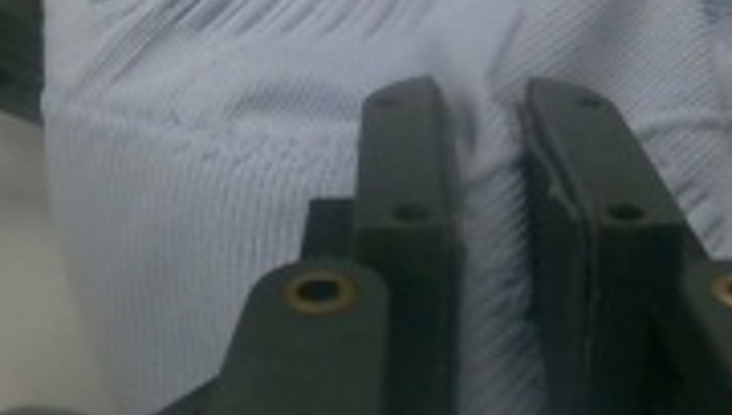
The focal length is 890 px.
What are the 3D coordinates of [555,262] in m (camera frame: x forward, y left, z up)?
(0.085, -0.018, -0.005)

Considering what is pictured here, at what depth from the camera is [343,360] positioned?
2.48 inches

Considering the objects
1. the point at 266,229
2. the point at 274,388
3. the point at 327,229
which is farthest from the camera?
the point at 266,229

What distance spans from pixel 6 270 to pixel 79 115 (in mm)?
78

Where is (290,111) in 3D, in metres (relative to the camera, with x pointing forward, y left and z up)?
(0.118, 0.010, 0.013)

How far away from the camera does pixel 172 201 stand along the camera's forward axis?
0.374 ft

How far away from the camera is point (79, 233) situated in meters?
0.125

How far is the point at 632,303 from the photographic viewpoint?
75mm

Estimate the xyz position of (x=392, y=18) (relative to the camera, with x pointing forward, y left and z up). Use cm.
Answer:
(12.9, -0.4, 2.8)

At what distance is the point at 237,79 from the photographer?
124 millimetres

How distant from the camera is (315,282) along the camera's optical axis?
0.235ft

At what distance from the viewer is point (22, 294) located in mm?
186

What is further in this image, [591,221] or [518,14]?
[518,14]

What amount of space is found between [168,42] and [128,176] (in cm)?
2.8

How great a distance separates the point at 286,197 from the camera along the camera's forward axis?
0.107 meters

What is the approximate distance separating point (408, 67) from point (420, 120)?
29 mm

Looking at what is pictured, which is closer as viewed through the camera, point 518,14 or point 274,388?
point 274,388

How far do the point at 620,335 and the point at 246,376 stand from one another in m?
0.033

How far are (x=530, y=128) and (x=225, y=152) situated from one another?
1.57 inches

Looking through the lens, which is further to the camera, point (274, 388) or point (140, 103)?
point (140, 103)

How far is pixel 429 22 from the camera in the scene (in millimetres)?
126

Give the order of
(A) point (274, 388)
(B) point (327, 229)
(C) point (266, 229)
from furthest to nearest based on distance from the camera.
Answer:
(C) point (266, 229), (B) point (327, 229), (A) point (274, 388)
